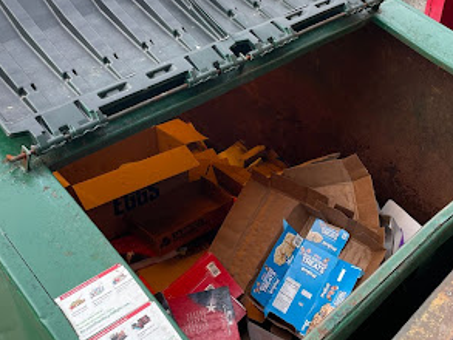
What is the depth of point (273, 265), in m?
2.49
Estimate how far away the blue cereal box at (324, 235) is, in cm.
248.4
